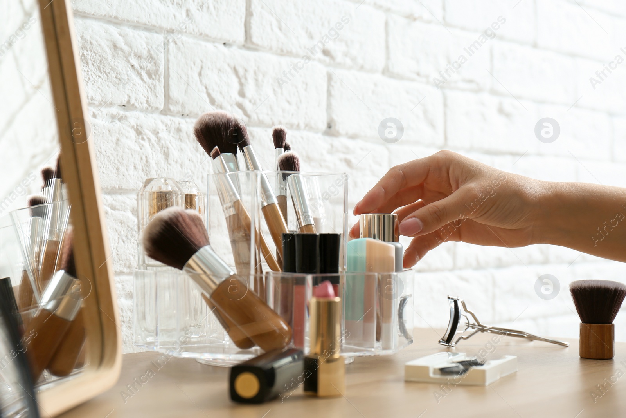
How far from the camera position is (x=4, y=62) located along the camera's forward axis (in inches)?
14.4

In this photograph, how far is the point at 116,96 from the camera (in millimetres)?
594

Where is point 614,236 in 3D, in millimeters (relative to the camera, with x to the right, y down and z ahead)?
(377, 35, 680)

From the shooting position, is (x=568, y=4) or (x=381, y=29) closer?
(x=381, y=29)

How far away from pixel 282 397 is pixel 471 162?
1.39 ft

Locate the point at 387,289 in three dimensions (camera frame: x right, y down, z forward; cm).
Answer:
(6, 7, 46)

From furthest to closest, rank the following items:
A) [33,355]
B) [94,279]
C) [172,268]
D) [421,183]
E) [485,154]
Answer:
[485,154] → [421,183] → [172,268] → [94,279] → [33,355]

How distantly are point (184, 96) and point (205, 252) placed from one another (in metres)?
0.30

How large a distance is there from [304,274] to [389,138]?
0.45 meters

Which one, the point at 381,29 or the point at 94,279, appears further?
the point at 381,29

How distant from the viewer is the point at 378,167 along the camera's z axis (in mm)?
812

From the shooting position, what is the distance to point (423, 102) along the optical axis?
2.82 feet

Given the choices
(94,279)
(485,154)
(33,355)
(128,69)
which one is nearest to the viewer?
(33,355)

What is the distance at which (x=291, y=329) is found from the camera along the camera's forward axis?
0.40 m

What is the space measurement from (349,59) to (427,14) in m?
0.18

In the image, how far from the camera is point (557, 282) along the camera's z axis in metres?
1.03

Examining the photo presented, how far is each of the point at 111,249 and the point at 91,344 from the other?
23cm

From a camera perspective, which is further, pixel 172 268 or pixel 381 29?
pixel 381 29

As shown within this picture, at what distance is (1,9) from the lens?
0.36 metres

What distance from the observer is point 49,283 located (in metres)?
0.38

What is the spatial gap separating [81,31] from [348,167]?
15.1 inches

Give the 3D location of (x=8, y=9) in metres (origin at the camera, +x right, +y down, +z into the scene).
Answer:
(-0.21, -0.14, 0.37)

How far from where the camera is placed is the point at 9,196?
1.18ft
